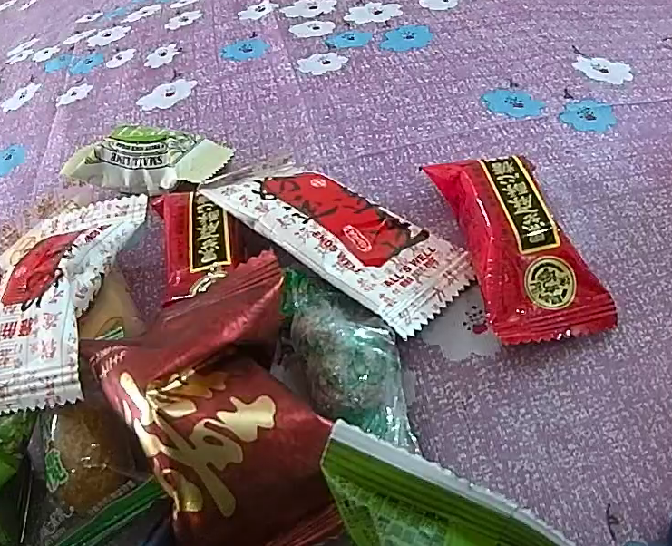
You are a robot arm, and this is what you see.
> Is the bright red packet near (520,255) farther from the camera than the dark red packet near (229,454)? (yes/no)
yes
> Is the spot at (660,80) farther from the camera than the white-and-red packet near (347,246)? (yes/no)
yes
> Is the spot at (668,90) farther from the camera than the purple flowered tablecloth near (347,28)? (yes/no)
no
> Is the spot at (73,480) farther from the camera than the spot at (8,79)? (yes/no)
no
> Is the spot at (104,439) farther from the camera than the spot at (142,81)? (yes/no)
no
> Check whether the distance from the camera to the spot at (461,319) is below 10cm. (yes/no)
no
> The purple flowered tablecloth near (347,28) and the spot at (668,90): distance? Round it.
approximately 15cm
